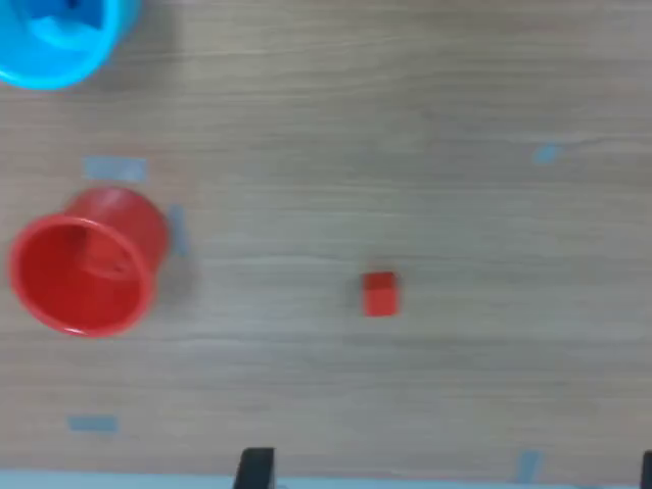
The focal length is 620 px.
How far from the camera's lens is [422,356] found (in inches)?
20.86

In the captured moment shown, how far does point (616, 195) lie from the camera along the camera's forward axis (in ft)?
1.49

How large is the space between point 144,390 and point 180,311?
0.309 ft

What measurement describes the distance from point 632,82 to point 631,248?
0.420ft

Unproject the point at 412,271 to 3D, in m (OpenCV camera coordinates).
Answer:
(0.068, 0.021, 0.489)

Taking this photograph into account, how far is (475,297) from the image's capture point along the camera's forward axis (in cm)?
49.9

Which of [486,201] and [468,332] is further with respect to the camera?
[468,332]

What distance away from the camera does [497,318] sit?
50.8cm

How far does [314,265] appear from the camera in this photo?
0.49 m

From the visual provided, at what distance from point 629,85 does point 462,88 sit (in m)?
0.11

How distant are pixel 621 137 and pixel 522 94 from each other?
0.08 metres

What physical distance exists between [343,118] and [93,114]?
0.568ft

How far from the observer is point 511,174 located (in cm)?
44.8

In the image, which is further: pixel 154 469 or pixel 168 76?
pixel 154 469

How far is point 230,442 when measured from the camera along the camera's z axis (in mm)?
584

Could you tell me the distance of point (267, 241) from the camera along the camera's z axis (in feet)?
1.57

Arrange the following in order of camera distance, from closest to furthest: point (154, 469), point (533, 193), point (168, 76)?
point (168, 76) → point (533, 193) → point (154, 469)

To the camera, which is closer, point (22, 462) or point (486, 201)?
point (486, 201)

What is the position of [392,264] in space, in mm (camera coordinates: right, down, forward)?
(52, 16, 487)

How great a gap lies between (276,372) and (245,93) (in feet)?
0.80

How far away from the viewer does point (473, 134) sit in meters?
0.43

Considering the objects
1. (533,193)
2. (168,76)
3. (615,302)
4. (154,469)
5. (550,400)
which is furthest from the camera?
(154,469)

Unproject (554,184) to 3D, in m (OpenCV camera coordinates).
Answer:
(0.163, -0.043, 0.451)
